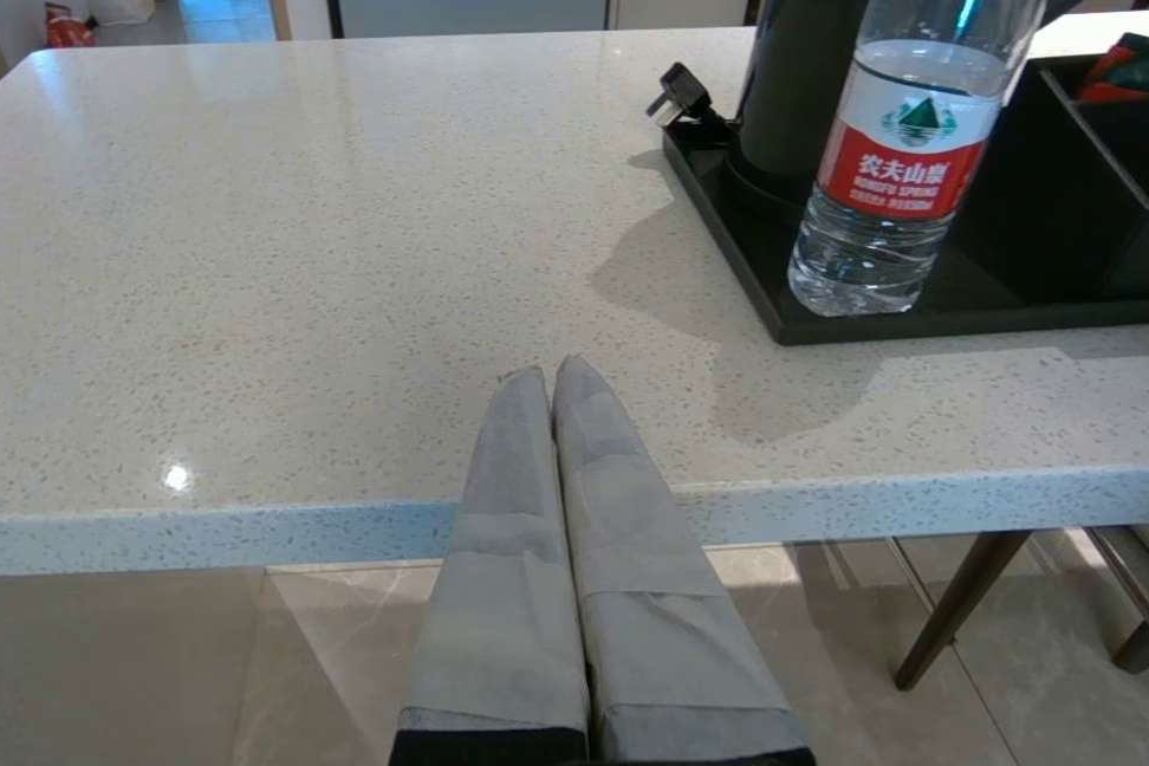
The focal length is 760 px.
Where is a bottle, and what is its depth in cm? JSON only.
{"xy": [893, 164], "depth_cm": 30.8}
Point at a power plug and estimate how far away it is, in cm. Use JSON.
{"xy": [682, 97], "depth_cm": 47.4}
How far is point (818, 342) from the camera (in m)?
0.353
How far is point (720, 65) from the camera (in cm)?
59.2
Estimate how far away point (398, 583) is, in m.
1.352
